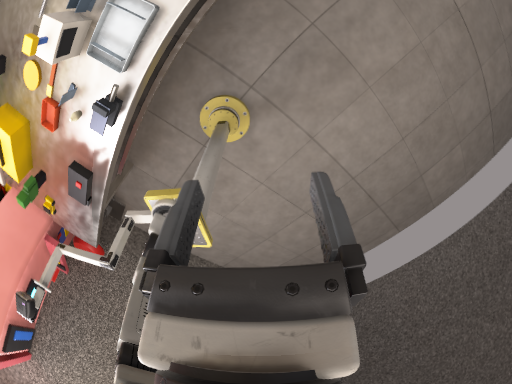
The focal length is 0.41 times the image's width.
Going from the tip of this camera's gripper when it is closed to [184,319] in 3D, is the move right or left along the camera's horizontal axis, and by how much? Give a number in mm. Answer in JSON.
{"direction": "left", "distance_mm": 22}

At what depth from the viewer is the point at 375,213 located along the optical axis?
6.881 feet

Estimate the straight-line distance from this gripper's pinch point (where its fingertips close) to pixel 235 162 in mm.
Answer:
1598

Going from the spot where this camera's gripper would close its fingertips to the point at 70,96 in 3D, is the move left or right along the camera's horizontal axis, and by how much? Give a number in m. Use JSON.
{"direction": "left", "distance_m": 0.642}

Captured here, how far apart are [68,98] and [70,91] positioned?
1.47 inches

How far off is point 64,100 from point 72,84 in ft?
0.208

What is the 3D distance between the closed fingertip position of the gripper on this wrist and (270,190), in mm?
1775

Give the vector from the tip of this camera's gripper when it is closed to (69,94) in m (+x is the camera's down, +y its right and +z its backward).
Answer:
(-0.325, -0.629, -0.320)

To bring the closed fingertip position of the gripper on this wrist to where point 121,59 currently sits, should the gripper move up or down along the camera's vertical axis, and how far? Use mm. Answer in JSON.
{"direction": "up", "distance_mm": 358}

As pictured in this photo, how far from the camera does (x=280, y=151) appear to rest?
5.318ft

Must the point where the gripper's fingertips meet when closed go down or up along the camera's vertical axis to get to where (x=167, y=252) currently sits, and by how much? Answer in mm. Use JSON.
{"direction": "down", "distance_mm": 31}

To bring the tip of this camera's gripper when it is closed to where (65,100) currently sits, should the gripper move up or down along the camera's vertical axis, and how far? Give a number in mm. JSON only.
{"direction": "up", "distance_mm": 308}

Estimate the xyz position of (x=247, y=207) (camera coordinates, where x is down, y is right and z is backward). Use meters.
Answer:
(0.153, -0.084, -2.057)

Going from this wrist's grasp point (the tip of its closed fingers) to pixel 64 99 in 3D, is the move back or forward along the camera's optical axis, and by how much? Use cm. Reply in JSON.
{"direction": "forward", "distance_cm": 31.0}

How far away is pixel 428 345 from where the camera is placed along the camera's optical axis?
1.851 metres

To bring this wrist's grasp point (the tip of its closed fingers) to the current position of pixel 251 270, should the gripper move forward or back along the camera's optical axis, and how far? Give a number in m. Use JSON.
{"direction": "back", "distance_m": 0.063}

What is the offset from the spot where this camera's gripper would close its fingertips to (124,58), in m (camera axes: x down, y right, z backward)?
(-0.385, -0.382, -0.306)

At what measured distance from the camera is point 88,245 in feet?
4.881

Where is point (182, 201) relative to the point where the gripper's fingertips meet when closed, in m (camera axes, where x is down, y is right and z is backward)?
(0.009, -0.041, 0.018)

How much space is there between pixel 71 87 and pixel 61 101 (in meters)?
0.070
